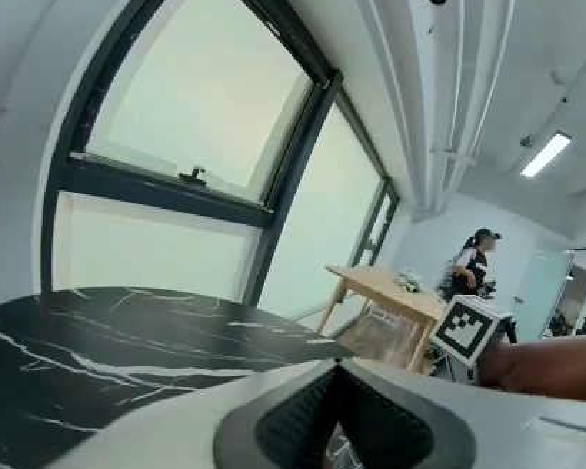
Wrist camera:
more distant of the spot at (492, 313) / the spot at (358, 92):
The spot at (358, 92).
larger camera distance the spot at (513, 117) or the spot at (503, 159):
The spot at (503, 159).
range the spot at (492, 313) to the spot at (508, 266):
448.6cm.
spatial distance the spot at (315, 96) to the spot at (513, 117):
300.1cm.
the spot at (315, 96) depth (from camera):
103.9cm.
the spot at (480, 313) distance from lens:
17.2cm.
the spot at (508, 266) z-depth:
271.2cm.
